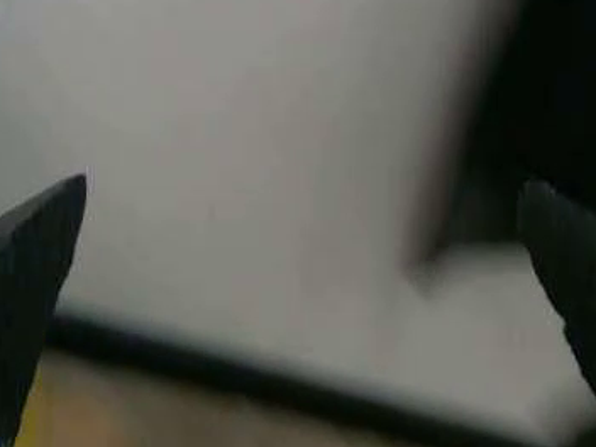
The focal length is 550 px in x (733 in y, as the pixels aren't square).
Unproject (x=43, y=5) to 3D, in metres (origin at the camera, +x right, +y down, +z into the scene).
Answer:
(-0.191, -0.122, 0.394)

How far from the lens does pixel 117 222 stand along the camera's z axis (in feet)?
1.590

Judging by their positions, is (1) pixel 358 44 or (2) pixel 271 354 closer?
(1) pixel 358 44

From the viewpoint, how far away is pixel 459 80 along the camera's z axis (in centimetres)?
43.0

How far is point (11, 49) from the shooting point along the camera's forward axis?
408 mm

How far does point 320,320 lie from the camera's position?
0.542 meters

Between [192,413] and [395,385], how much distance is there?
8.29 inches

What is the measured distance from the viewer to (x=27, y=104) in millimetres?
430

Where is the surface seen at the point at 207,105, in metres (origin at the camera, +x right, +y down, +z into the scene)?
(-0.073, -0.071, 0.437)

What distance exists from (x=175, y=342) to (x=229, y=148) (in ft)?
0.601

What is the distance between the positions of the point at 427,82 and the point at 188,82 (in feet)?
0.613

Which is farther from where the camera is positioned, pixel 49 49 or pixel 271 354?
pixel 271 354

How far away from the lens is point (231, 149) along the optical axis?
456mm

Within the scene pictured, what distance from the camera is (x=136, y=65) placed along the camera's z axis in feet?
1.375

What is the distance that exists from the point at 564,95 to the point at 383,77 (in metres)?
0.125

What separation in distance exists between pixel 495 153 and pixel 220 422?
320 mm

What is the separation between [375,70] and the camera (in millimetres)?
427

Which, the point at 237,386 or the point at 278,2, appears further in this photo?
the point at 237,386

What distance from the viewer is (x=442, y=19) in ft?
1.346

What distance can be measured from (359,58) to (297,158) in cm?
8.2

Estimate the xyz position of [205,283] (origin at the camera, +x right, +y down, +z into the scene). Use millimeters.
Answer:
(-88, 43, 517)
